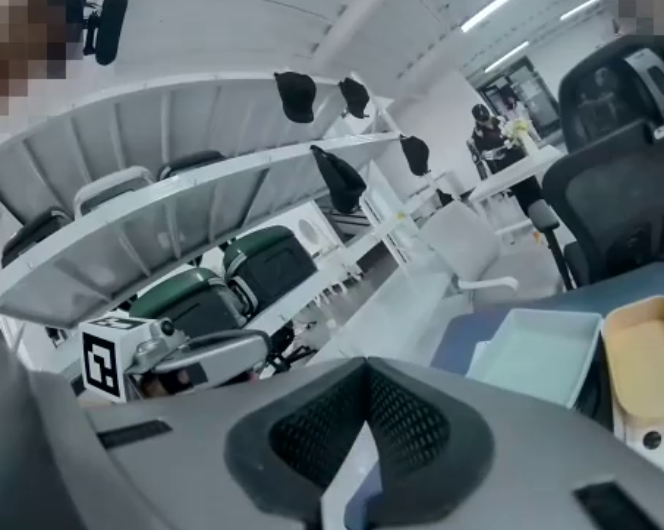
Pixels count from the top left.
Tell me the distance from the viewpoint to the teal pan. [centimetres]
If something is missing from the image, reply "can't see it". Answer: 25 centimetres.
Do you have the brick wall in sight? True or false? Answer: False.
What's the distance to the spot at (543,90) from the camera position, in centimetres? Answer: 256 centimetres.
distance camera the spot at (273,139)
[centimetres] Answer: 133 centimetres.
